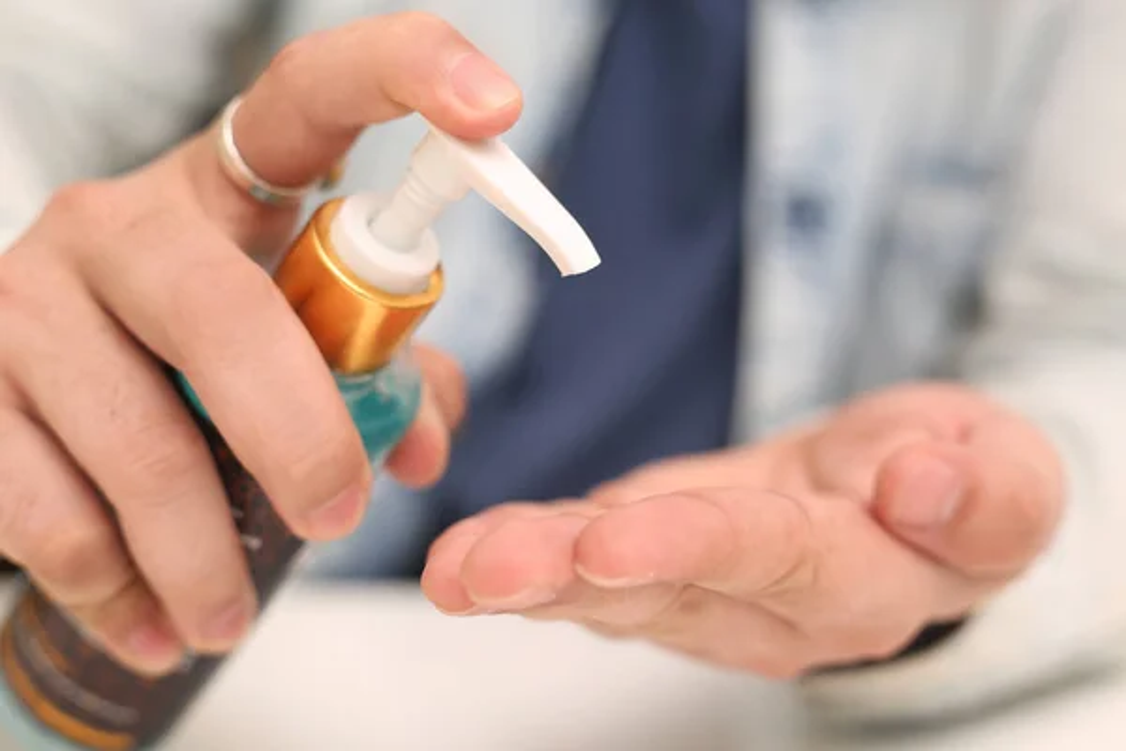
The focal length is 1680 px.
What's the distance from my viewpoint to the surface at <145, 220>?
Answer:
32.8 cm
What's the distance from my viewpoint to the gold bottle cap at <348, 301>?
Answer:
30.2 cm
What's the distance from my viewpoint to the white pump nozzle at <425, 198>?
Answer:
29.8 cm
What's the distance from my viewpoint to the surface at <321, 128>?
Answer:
32.0 cm
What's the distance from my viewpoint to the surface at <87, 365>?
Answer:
32.0 cm
